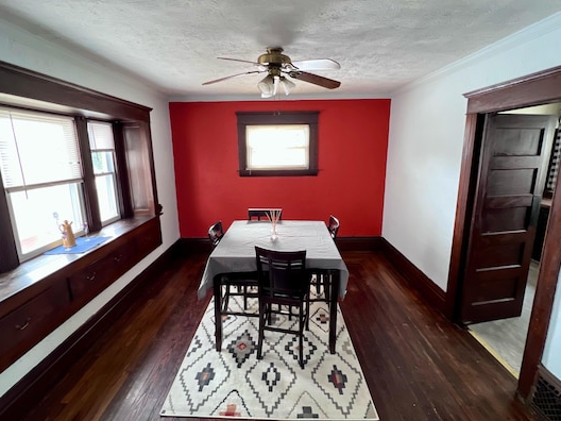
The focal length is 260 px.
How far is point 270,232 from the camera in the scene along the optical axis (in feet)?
9.45

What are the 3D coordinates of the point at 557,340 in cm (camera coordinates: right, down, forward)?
(175, 82, 169)

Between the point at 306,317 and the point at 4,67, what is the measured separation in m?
2.96

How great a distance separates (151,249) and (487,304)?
395 centimetres

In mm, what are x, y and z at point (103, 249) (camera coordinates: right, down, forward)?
(-1744, 376, 2490)

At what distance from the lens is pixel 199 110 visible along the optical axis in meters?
3.97

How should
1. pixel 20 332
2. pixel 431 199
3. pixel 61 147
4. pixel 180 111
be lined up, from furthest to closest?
pixel 180 111
pixel 431 199
pixel 61 147
pixel 20 332

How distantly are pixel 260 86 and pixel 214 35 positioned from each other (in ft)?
1.54

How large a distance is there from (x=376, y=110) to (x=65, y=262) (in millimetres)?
4344

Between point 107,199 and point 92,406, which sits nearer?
point 92,406

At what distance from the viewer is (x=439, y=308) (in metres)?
2.89

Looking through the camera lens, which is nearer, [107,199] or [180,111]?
[107,199]

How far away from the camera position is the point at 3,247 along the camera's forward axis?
6.21ft

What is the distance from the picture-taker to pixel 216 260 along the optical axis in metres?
2.23

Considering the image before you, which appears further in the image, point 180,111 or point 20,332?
point 180,111

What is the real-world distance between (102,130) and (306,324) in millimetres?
3219

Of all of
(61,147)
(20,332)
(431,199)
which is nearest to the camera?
(20,332)

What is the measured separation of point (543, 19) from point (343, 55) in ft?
4.19

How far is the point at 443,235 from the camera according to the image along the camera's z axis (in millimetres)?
2827

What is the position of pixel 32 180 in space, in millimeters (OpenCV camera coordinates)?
(-2124, -263, 2133)

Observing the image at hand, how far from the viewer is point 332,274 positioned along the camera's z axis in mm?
2236

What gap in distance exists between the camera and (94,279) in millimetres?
2381

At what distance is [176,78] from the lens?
2.87 meters
